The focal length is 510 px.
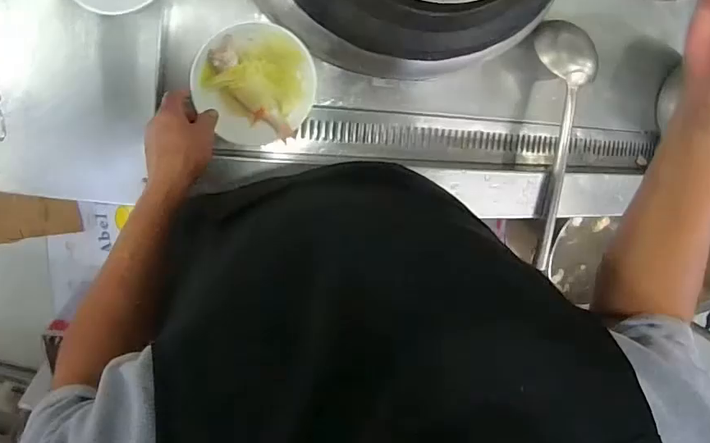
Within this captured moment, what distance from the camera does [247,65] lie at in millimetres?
675

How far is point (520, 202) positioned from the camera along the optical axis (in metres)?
0.796

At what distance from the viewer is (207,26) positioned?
685 mm

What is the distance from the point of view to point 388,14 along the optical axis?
1.969 feet

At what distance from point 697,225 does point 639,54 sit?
683 millimetres

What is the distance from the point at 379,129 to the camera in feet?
2.616

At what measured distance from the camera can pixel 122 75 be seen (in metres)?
0.614

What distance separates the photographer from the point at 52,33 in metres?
0.593

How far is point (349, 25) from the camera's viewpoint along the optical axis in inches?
24.48

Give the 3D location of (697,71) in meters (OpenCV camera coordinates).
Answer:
(0.236, -0.091, 0.277)

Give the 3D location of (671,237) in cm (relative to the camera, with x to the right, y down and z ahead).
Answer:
(25.0, 2.3, 34.7)

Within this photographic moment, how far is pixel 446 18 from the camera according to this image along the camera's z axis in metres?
0.600

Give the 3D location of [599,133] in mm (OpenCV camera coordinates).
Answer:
(471, -152, 882)
